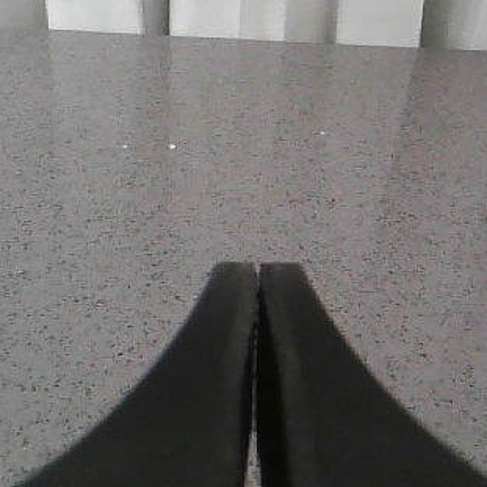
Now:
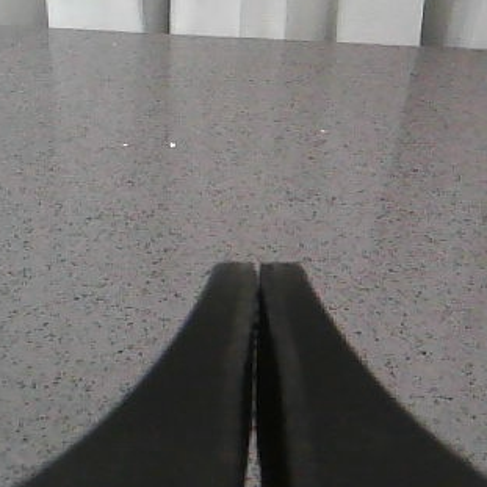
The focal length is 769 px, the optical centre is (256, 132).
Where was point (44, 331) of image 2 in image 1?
[44, 333]
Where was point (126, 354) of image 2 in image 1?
[126, 356]
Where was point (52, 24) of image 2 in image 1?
[52, 25]
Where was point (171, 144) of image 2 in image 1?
[171, 146]
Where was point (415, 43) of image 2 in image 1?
[415, 44]
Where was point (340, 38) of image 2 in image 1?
[339, 40]
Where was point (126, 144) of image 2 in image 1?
[125, 146]
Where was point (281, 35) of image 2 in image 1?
[280, 36]
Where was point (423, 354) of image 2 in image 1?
[423, 357]
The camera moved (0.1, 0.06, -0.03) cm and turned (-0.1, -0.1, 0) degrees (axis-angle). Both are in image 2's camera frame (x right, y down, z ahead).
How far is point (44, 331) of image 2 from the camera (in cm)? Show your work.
In image 1: (44, 333)
Lens distortion: small
Corrected for the turn = (44, 333) rotated by (0.1, 0.1, 0) degrees = (46, 331)
Disparity in x = 46 − 44 = 2 px, too small to triangulate
Depth ≈ 43.0 cm
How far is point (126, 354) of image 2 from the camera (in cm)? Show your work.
In image 1: (126, 356)
Lens distortion: small
Corrected for the turn = (126, 356) rotated by (0.1, 0.1, 0) degrees = (127, 354)
Disparity in x = 127 − 126 = 1 px, too small to triangulate
Depth ≈ 41.7 cm
